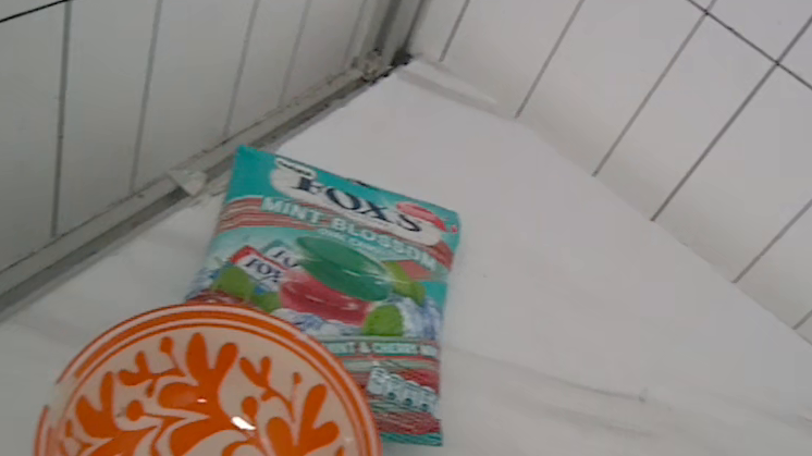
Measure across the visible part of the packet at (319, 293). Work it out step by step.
Actual span ≈ 11.7 cm
Opposite edges: (207, 257), (440, 332)
Span in the image = √((440 − 207)² + (332 − 257)²) = 245 px
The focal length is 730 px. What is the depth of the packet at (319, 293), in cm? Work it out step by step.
Depth = focal length × actual span ÷ span in the image = 730 × 11.7 ÷ 245 = 34.9 cm
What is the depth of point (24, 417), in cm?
28.0
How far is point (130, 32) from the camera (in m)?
0.364
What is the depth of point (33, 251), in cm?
37.7
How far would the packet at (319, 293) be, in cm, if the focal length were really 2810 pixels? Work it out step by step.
Depth = focal length × actual span ÷ span in the image = 2810 × 11.7 ÷ 245 = 134.2 cm
